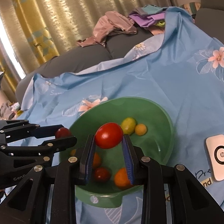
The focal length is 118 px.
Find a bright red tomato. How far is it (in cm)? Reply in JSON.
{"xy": [109, 135], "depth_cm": 11.0}
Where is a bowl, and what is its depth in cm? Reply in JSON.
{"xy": [158, 113], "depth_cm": 19.8}
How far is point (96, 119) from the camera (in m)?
0.280
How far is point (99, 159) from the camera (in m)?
0.221
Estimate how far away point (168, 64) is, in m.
0.477
